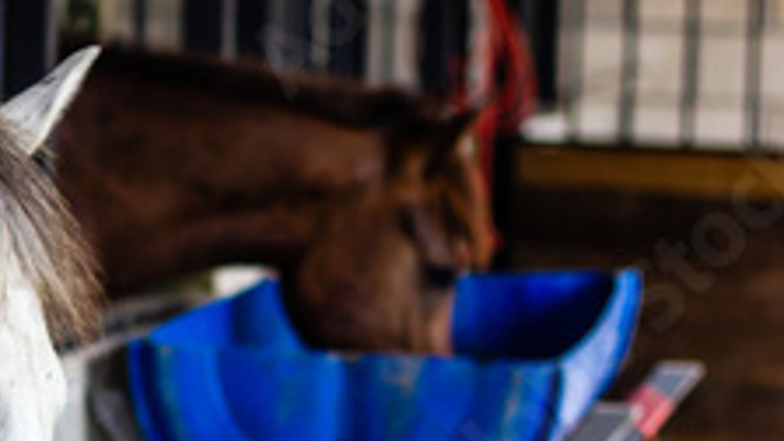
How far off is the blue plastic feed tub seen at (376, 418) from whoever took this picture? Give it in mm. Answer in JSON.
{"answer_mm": 3950}
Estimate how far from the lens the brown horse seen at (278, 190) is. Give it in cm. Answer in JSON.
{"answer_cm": 483.3}
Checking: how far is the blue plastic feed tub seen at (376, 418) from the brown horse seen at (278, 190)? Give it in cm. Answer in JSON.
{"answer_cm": 95.3}
